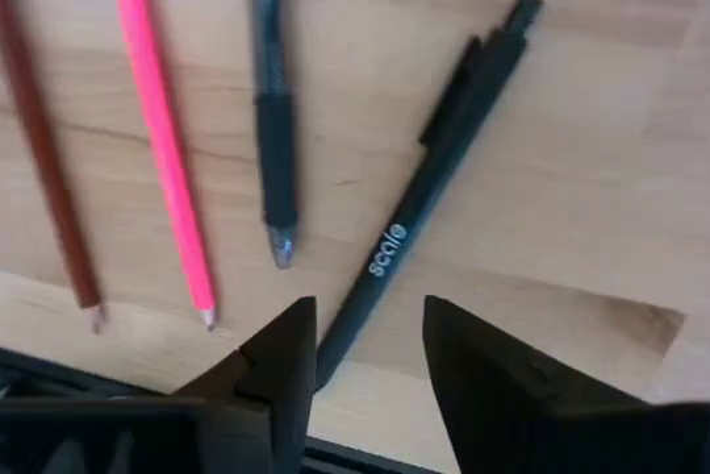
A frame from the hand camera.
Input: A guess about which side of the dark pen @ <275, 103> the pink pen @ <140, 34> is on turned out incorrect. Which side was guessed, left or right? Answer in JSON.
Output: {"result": "right"}
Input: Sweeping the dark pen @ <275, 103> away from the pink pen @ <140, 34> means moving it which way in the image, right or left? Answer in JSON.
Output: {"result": "right"}
